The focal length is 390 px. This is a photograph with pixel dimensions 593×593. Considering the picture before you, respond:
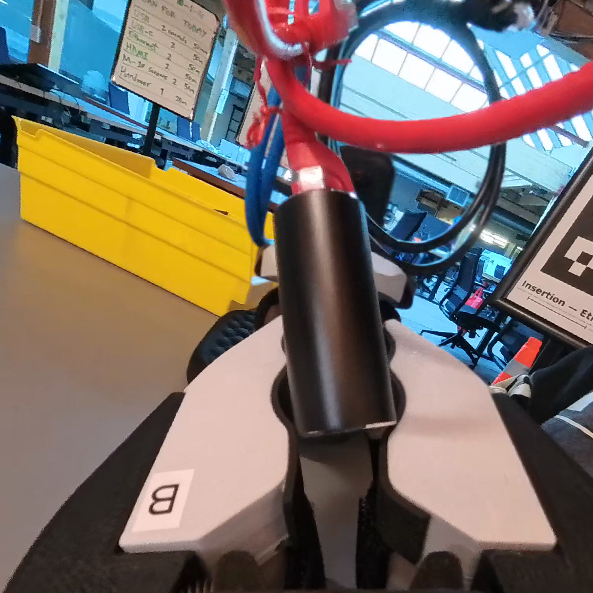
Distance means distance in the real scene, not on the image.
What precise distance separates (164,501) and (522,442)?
6.9 cm

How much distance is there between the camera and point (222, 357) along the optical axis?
4.19 inches

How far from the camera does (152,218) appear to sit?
1.432 feet

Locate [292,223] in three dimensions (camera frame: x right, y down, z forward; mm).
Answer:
(0, -14, 86)

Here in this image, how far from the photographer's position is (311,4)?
100 mm

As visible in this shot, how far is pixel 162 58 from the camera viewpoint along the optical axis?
1443mm

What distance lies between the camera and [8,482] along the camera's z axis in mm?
169

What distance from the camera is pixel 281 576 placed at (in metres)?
0.15

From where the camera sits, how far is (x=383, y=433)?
3.15 inches

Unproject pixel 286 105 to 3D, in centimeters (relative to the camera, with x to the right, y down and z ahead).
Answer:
(-0.1, -4.0, 9.3)

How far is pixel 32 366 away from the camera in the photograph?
24.9 centimetres

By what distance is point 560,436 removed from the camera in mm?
200

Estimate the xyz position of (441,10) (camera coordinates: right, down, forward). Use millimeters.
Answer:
(41, -75, 114)
